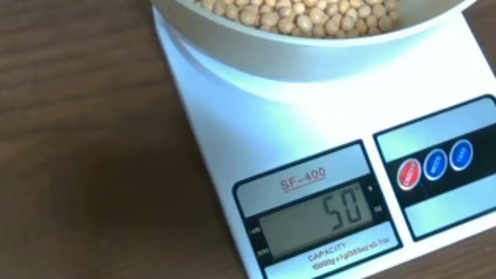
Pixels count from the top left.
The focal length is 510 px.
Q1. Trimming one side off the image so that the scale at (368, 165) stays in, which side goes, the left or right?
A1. left

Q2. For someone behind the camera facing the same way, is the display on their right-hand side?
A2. yes

